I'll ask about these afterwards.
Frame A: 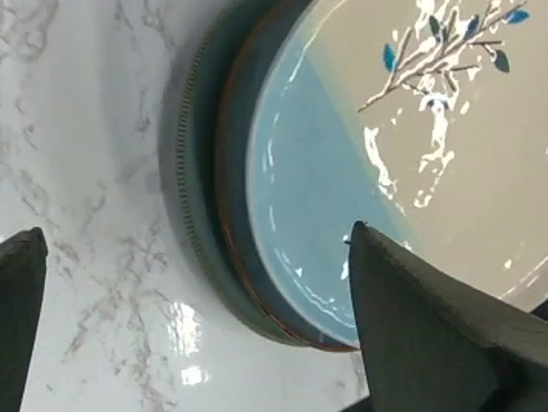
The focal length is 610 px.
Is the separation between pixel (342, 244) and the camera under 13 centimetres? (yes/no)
No.
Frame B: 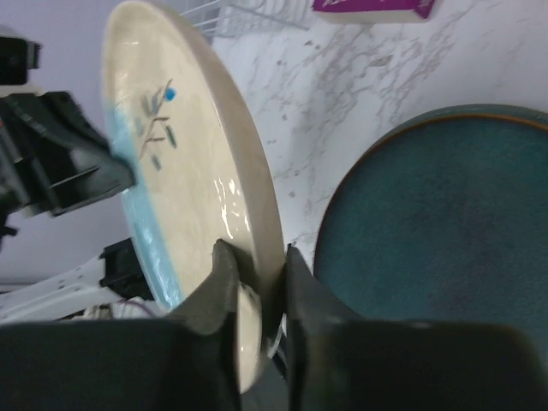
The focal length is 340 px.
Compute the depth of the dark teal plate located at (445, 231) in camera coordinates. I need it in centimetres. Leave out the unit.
22.3
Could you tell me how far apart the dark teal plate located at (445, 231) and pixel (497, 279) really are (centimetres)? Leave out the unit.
4.2
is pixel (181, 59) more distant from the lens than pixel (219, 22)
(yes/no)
No.
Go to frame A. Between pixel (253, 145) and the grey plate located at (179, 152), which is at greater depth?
grey plate located at (179, 152)
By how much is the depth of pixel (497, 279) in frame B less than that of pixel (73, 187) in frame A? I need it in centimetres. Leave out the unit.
8.5
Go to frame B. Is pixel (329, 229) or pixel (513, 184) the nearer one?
pixel (513, 184)
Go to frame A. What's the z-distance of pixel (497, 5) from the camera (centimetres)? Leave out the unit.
27.6
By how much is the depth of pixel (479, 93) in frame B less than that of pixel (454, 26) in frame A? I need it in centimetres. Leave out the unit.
4.1
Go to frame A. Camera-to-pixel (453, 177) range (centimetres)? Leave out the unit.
30.3
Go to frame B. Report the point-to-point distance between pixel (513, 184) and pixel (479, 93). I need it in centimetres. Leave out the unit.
8.1
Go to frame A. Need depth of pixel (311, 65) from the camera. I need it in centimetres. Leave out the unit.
24.8
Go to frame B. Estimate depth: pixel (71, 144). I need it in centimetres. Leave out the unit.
26.3
